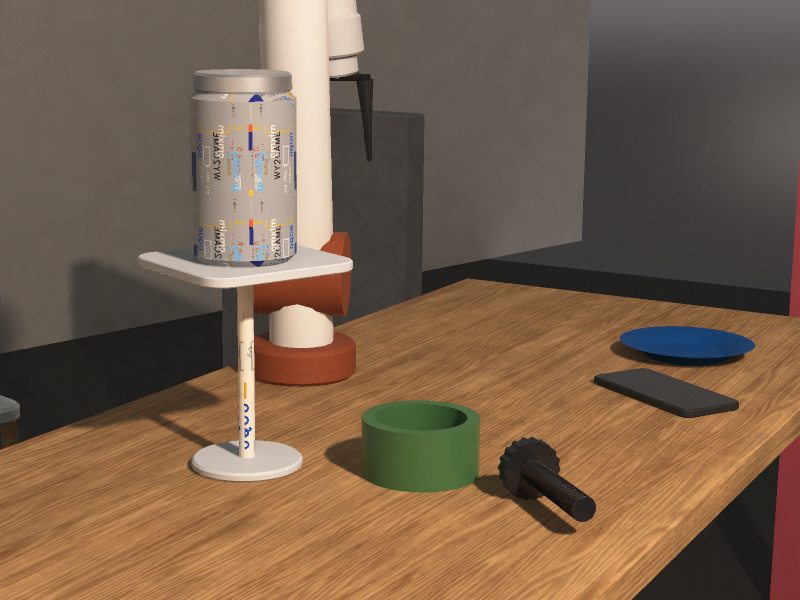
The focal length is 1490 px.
Ranking the bolt near x=541, y=478 and the plate near x=687, y=344 by depth, the farther comes out as the plate.
Of the spot at pixel x=302, y=312 and the jar near x=243, y=167, the lower depth value goes to the jar near x=243, y=167.
The spot at pixel x=600, y=331 and the spot at pixel x=161, y=384 differ in depth, and the closer of them is the spot at pixel x=600, y=331.
As for the spot at pixel x=171, y=228 and the spot at pixel x=344, y=127, the farther away is the spot at pixel x=171, y=228.
A string stretched from the bolt near x=541, y=478 to the jar near x=243, y=167 would measure 1.1ft.
